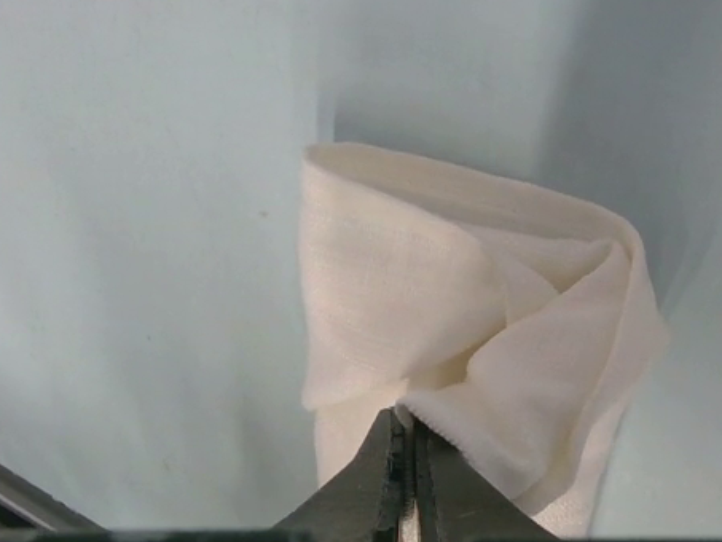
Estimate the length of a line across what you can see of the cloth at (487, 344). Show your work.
True size ~ 9.0 cm
Endpoints: (304, 304), (639, 379)
Size in pixels = sqrt((639 - 304)**2 + (379 - 304)**2) = 343 px
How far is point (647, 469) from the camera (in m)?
0.171
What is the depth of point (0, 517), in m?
0.426
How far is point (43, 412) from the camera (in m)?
0.330
